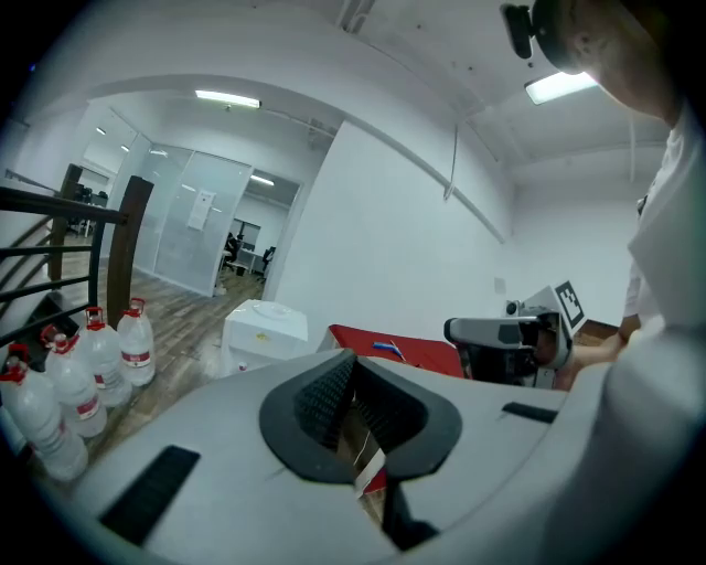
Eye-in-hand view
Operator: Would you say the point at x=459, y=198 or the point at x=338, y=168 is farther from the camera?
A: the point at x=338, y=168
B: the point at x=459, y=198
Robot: B
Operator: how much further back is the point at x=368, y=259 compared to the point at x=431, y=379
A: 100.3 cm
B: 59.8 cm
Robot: A
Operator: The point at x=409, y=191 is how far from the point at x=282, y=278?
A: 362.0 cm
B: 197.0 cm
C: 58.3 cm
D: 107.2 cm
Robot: D
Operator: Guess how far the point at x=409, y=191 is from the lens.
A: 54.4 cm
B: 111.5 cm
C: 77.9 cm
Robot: B
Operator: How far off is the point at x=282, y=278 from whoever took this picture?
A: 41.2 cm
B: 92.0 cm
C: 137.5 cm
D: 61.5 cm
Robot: B
